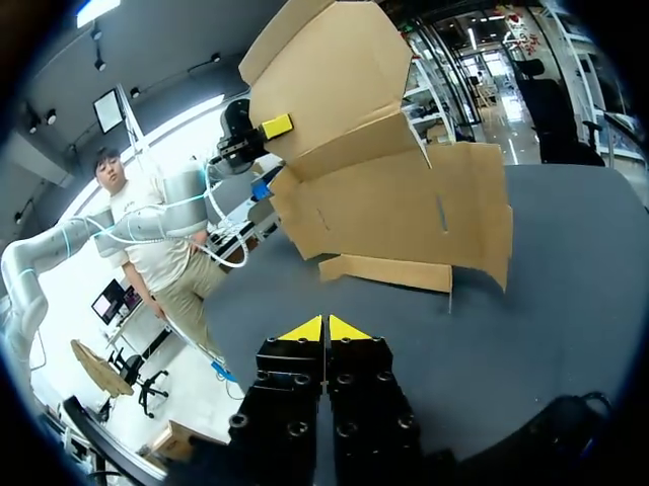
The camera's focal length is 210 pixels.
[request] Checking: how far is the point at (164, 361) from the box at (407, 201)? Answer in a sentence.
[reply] The distance separating the point at (164, 361) and the box at (407, 201) is roughly 3.302 m.
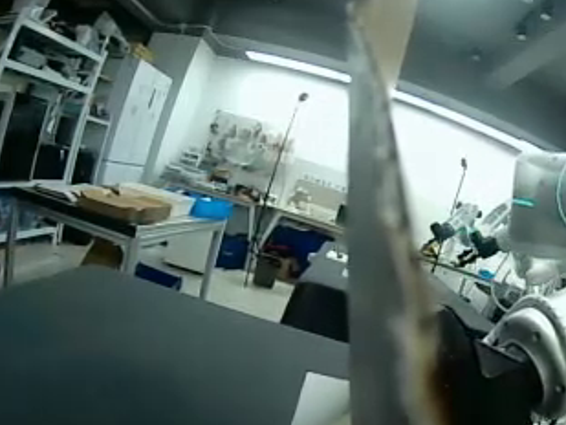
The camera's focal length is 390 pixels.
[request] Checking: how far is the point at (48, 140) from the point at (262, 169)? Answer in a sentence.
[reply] The distance separating the point at (48, 140) and the point at (262, 169) is roughly 2.659 m.
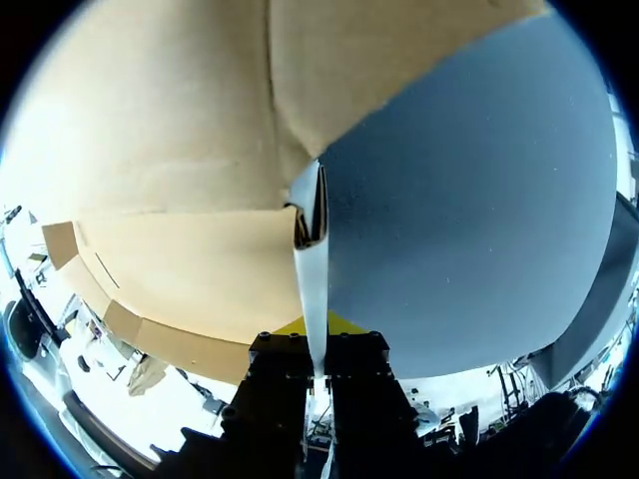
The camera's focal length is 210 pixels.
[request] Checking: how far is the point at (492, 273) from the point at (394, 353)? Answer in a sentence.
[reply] The distance separating the point at (492, 273) and the point at (394, 353) is roughly 0.133 m.
